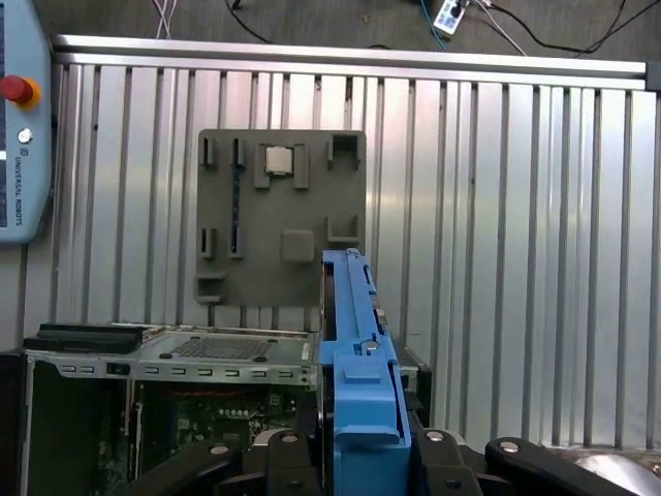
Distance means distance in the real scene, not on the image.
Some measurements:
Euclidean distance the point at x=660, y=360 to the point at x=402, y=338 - 13.0 inches
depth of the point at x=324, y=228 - 19.8 inches
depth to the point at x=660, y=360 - 20.3 inches
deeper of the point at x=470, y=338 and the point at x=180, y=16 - the point at x=180, y=16
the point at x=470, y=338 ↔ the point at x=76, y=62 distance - 23.9 inches
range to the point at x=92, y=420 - 18.5 inches
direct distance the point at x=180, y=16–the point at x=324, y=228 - 49.8 inches
